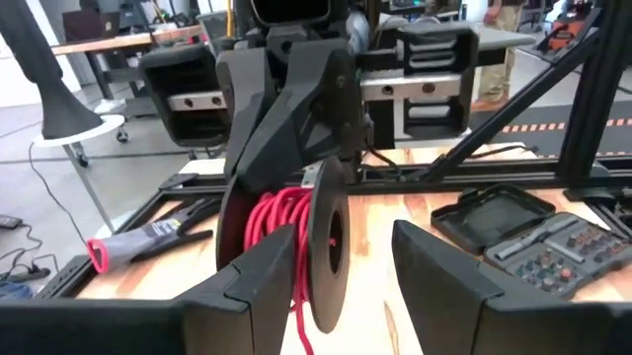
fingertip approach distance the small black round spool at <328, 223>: 0.01 metres
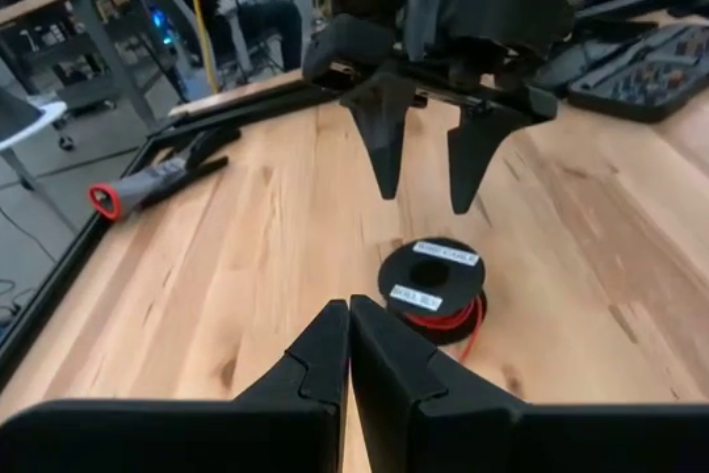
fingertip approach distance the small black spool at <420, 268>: 0.16 metres
